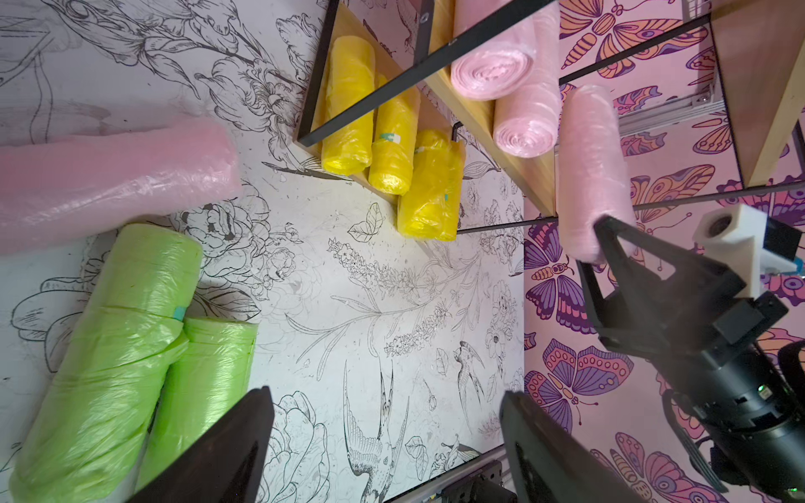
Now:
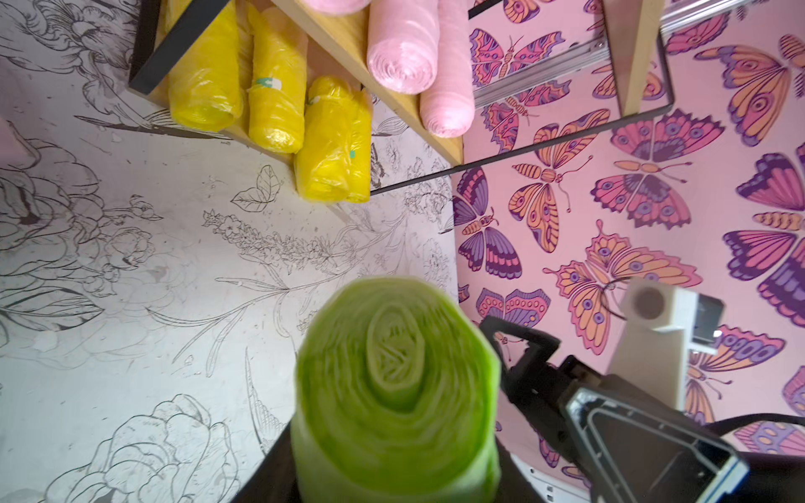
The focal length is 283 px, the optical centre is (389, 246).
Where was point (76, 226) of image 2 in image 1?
[253, 243]
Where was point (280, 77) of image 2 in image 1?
[399, 133]
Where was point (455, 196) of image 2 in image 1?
[527, 240]
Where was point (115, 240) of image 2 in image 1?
[273, 257]
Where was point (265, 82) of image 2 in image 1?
[388, 137]
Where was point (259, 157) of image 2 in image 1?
[370, 196]
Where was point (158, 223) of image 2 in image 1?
[299, 246]
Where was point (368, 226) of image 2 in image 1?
[447, 263]
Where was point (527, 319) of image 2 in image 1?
[604, 381]
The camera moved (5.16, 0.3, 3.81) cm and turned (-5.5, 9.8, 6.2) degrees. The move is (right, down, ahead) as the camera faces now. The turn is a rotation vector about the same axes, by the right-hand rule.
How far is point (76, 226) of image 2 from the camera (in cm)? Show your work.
Match in image 1: (253, 243)
Lens distortion: small
Corrected for the turn = (253, 243) rotated by (5.5, -9.8, -6.2) degrees = (186, 233)
Shift in x = 186 − 76 = 110 px
Pixels from centre = 186 − 389 = -203 px
Depth = (focal length × move right − pixels from centre × move ahead) ÷ shift = (283 × 5.16 − (-203) × 3.81) ÷ 110 = (1460.28 − (-773.43)) ÷ 110 = 2233.71 ÷ 110 = 20.3 cm
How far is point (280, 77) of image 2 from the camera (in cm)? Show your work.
Match in image 1: (399, 133)
Lens distortion: small, but non-square pixels can throw off triangulation
Estimated depth ≈ 29.3 cm
